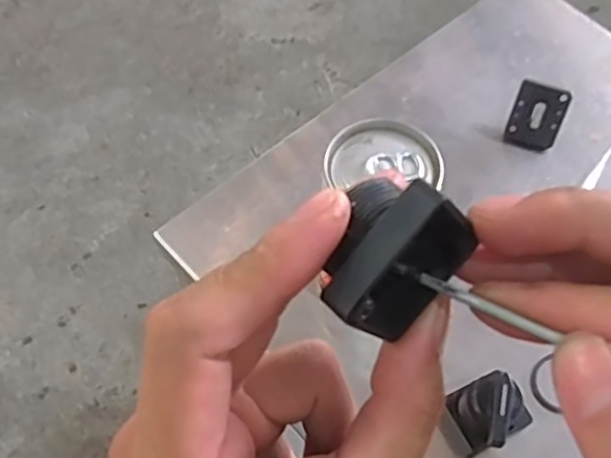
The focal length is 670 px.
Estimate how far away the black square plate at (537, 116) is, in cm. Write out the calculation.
Endpoints: (549, 86), (525, 149)
Real size: about 4.2 cm
Size in the image = sqrt((549 - 525)^2 + (149 - 86)^2) = 67 px
Distance = focal length * real size / size in the image = 670 * 4.2 / 67 = 42.0 cm
